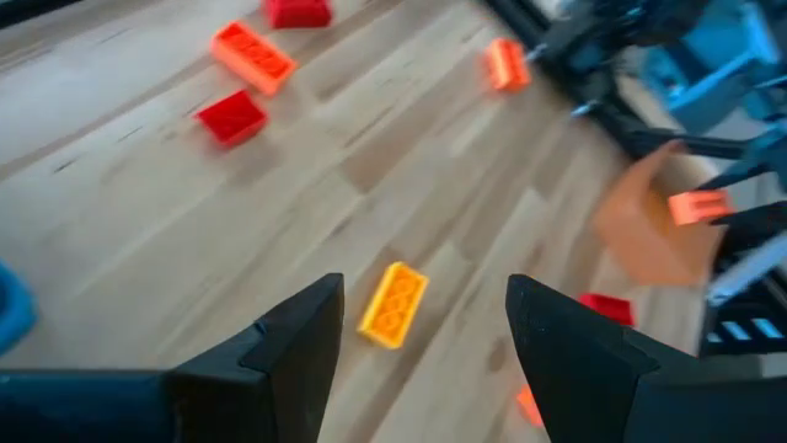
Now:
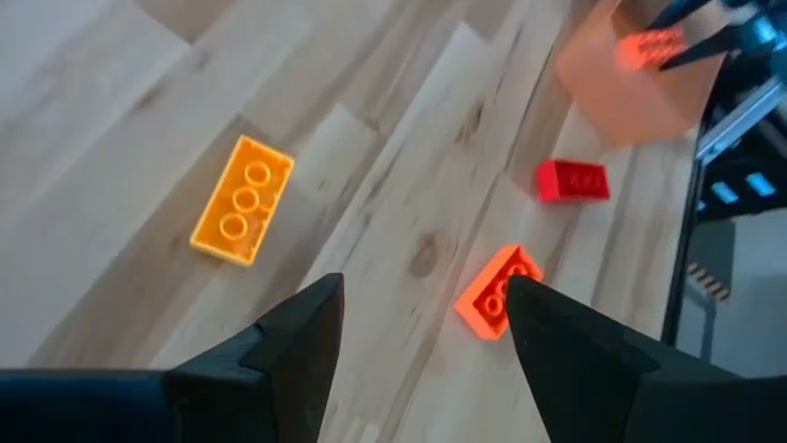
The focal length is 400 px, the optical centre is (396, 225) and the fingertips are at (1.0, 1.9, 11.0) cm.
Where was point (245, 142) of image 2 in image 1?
[398, 265]
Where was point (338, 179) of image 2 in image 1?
[444, 293]
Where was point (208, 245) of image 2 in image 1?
[374, 332]
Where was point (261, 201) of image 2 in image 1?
[403, 305]
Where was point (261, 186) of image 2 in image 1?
[404, 295]
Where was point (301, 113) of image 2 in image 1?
[425, 245]
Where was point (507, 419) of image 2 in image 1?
out of view
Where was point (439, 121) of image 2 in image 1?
[511, 257]
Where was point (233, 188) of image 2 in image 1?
[388, 296]
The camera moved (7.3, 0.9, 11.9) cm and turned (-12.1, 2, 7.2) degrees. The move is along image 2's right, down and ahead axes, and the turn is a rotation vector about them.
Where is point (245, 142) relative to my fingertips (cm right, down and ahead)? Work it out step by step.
In image 1: (398, 265)
Lens distortion: small
With the camera's turn undone = (398, 265) rotated by (12.1, -2, -7.2) degrees = (384, 181)
Shift in x = 384 - 245 = 139 px
Pixels from centre = 384 - 396 = -12 px
Depth = (focal length * move right - pixels from centre * move ahead) / shift = (400 * 7.3 - (-12) * 11.9) / 139 = (2920 - (-142.8)) / 139 = 3062.8 / 139 = 22.0 cm
Right of the camera = (x - centre x) * depth / focal length = (245 - 396) * 22.0 / 400 = -8.3 cm
Down from the camera = (y - centre y) * depth / focal length = (142 - 225) * 22.0 / 400 = -4.6 cm
Offset = (right, down, depth) - fingertips = (-8.3, -4.6, 22.0) - (1.0, 1.9, 11.0) = (-9.3, -6.5, 11.0) cm
Is that point where the fingertips would close? no
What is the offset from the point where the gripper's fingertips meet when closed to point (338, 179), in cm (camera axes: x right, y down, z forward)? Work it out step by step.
In image 1: (444, 293)
Lens distortion: small
With the camera's turn undone = (444, 293) rotated by (12.1, -2, -7.2) degrees = (432, 202)
Shift in x = 432 - 338 = 94 px
Pixels from centre = 432 - 396 = 36 px
Depth = (focal length * move right - pixels from centre * move ahead) / shift = (400 * 7.3 - 36 * 11.9) / 94 = (2920 - 428.4) / 94 = 2491.6 / 94 = 26.5 cm
Right of the camera = (x - centre x) * depth / focal length = (338 - 396) * 26.5 / 400 = -3.8 cm
Down from the camera = (y - centre y) * depth / focal length = (179 - 225) * 26.5 / 400 = -3.0 cm
Offset = (right, down, depth) - fingertips = (-3.8, -3.0, 26.5) - (1.0, 1.9, 11.0) = (-4.8, -4.9, 15.5) cm
Is that point where the fingertips would close? no
